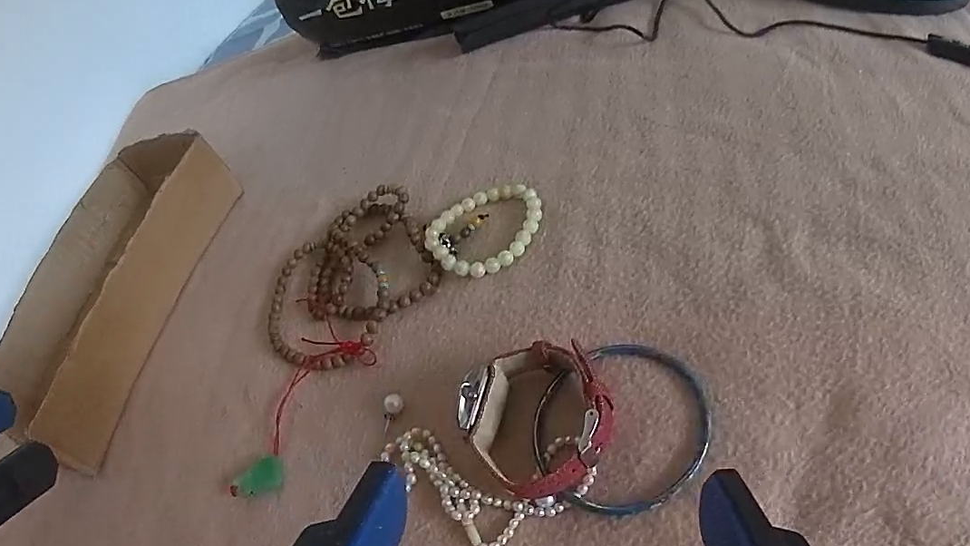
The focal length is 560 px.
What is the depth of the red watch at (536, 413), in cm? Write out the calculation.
Physical span: about 6.0 cm
Opposite edges: (501, 357), (580, 483)
Span in pixels = sqrt((580 - 501)^2 + (483 - 357)^2) = 149 px
Depth = focal length * physical span / span in pixels = 560 * 6.0 / 149 = 22.6 cm
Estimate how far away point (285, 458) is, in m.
0.247
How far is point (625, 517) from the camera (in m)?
0.197
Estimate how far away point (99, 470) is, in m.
0.279
